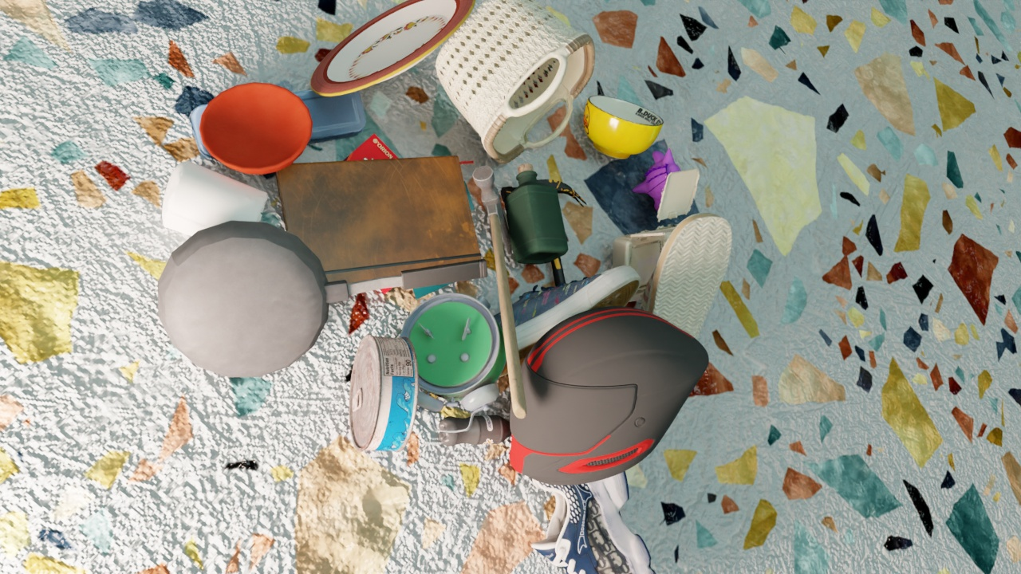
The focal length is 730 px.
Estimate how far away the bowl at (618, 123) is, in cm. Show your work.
Endpoints: (583, 124), (662, 124)
Real span ≈ 11.8 cm
Span in pixels = 662 - 583 = 79 px
Depth = focal length * real span / span in pixels = 730 * 11.8 / 79 = 109.0 cm
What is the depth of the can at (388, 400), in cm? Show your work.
Endpoints: (382, 336), (382, 451)
Real span ≈ 12.9 cm
Span in pixels = 451 - 336 = 115 px
Depth = focal length * real span / span in pixels = 730 * 12.9 / 115 = 81.9 cm
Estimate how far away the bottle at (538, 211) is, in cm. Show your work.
Endpoints: (526, 170), (541, 263)
Real span ≈ 12.7 cm
Span in pixels = sqrt((541 - 526)^2 + (263 - 170)^2) = 94 px
Depth = focal length * real span / span in pixels = 730 * 12.7 / 94 = 98.6 cm
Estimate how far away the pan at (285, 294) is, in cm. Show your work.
Endpoints: (160, 274), (484, 274)
Real span ≈ 35.5 cm
Span in pixels = 484 - 160 = 324 px
Depth = focal length * real span / span in pixels = 730 * 35.5 / 324 = 80.0 cm
